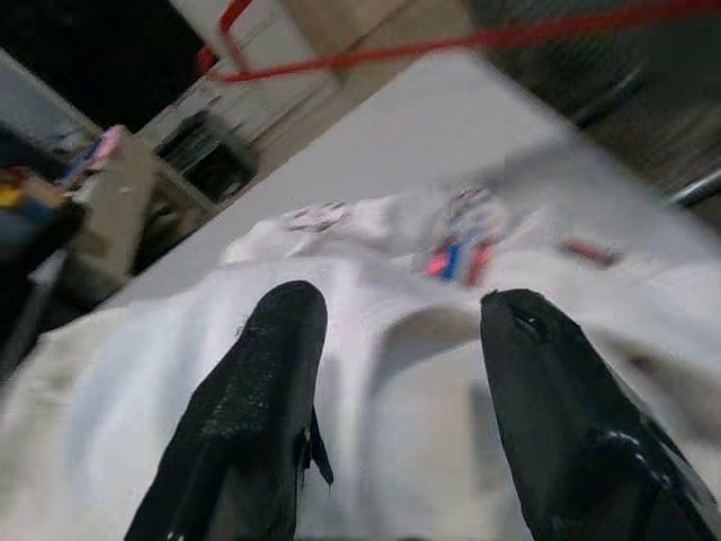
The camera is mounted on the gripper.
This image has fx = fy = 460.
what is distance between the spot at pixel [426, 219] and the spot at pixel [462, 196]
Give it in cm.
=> ~3.2 cm
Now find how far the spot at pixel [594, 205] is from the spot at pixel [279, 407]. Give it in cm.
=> ~23.4 cm
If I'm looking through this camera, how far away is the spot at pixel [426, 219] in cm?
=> ~22.8 cm
